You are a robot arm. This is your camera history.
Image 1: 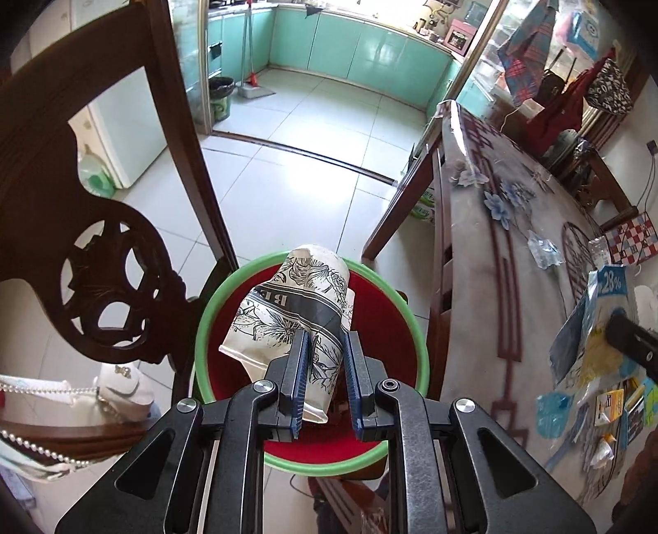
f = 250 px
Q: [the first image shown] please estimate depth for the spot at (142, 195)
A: 102.3 cm
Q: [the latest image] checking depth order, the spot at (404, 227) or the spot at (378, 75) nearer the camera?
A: the spot at (404, 227)
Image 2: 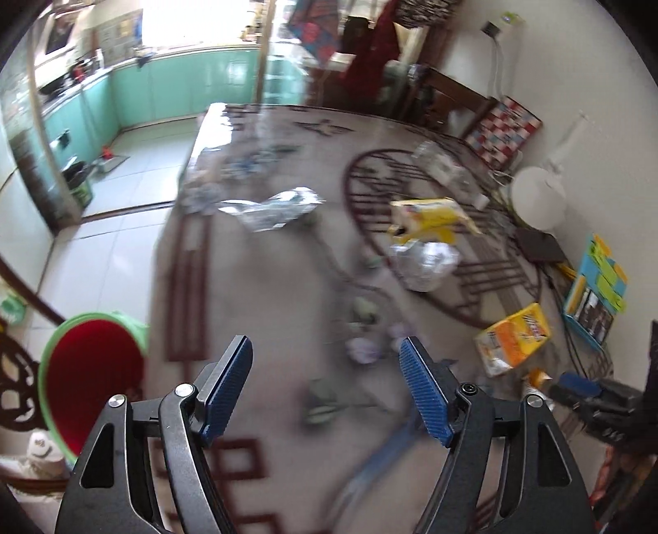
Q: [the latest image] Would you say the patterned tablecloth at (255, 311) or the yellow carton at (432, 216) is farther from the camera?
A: the yellow carton
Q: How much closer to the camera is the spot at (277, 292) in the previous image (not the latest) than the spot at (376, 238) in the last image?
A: 18.6 cm
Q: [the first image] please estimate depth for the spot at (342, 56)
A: 173.3 cm
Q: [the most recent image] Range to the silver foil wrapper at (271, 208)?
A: 29.1 cm
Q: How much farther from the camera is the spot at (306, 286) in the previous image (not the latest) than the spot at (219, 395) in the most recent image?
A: 5.4 cm
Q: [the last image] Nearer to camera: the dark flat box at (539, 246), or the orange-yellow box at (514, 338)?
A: the orange-yellow box
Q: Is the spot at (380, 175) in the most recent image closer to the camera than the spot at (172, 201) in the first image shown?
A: yes
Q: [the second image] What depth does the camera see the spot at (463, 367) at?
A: 23.4 cm
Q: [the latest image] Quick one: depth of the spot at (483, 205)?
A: 42.0 cm
